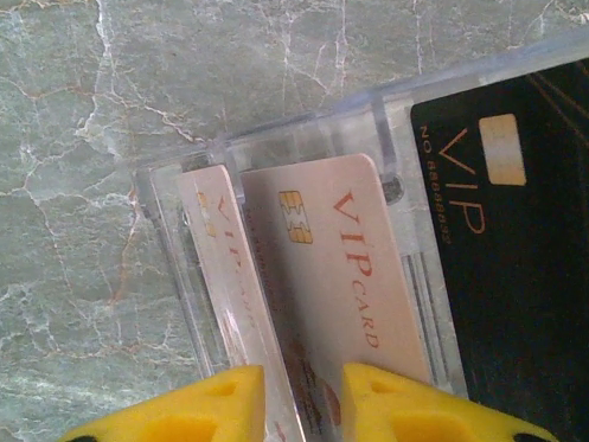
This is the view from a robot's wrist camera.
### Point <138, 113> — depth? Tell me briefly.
Along the camera's viewing axis, point <138, 113> is 13.7 centimeters out.

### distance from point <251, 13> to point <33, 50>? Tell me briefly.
Straight-line distance, point <251, 13> to point <33, 50>: 6.4 centimeters.

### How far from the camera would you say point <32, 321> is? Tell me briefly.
The picture puts point <32, 321> at a depth of 14.5 centimeters.

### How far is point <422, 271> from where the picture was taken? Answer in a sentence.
The estimated depth of point <422, 271> from the camera is 14.9 centimeters.

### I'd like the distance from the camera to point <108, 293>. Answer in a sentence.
Relative to the camera, point <108, 293> sits at a depth of 14.5 centimeters.

